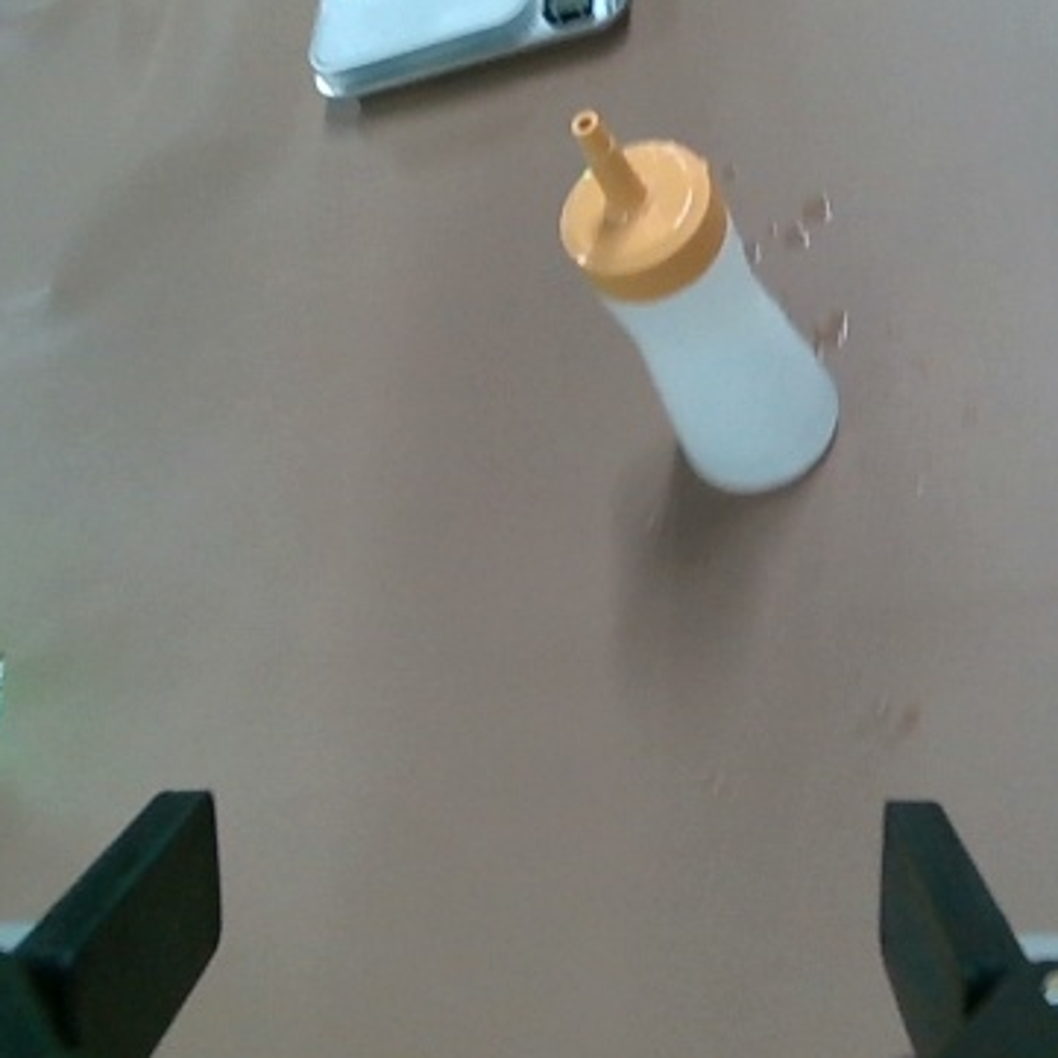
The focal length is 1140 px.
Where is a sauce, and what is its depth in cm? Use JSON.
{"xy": [707, 329], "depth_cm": 39.0}
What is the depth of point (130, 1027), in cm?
12.3
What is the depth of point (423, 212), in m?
0.640
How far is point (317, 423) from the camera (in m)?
0.596
